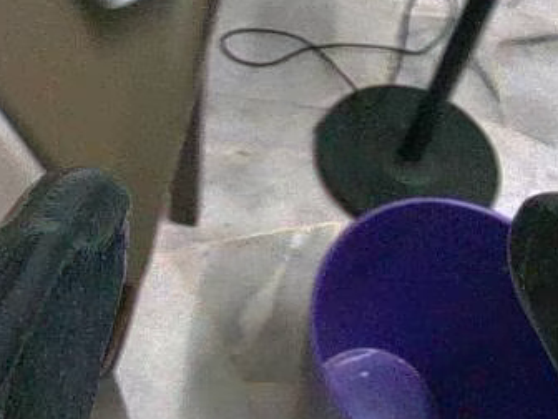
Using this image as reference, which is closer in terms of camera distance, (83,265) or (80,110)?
(83,265)

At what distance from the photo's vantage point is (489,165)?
1061mm

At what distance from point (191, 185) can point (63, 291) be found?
2.631 feet

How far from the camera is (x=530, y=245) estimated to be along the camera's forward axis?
99 millimetres

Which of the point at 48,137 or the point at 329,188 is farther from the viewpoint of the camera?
the point at 329,188

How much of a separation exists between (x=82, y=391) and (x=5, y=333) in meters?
0.024

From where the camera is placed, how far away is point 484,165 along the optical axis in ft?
3.477

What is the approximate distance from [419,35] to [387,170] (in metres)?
0.330

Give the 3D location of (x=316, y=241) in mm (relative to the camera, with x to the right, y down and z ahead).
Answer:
(53, 48, 966)

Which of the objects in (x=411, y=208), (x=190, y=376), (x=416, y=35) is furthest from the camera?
(x=416, y=35)

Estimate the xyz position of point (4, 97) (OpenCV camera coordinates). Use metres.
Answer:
(-0.085, -0.034, 0.204)

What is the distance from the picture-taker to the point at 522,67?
47.69 inches

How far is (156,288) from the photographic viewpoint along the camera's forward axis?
0.895 m

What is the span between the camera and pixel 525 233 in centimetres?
10.0

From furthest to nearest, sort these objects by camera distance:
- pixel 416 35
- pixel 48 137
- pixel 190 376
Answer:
pixel 416 35 > pixel 190 376 > pixel 48 137

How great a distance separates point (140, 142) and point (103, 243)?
0.222 metres

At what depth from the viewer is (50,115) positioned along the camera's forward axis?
0.226m

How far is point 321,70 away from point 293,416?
57.1 cm

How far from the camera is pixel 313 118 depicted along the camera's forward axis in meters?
1.075

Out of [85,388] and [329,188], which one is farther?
[329,188]

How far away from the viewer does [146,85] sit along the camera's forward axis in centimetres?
30.4

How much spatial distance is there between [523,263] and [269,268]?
0.839m

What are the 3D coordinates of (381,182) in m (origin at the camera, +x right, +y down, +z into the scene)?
(0.154, -0.040, 1.014)
